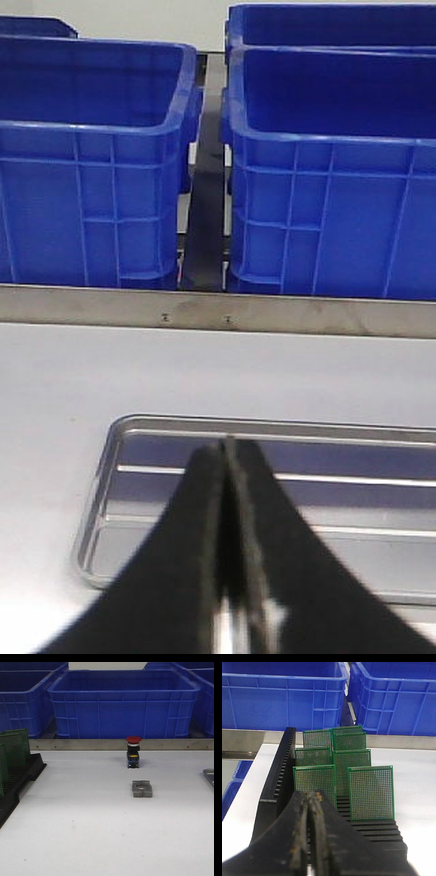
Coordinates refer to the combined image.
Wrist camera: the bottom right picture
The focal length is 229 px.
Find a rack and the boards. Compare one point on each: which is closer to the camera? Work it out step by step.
Rack: at (268, 813), depth ≈ 25.8 cm
Boards: at (369, 792), depth ≈ 31.9 cm
Depths: 25.8 < 31.9
Closer: rack
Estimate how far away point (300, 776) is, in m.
0.329
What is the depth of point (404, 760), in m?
0.557
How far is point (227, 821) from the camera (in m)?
0.354
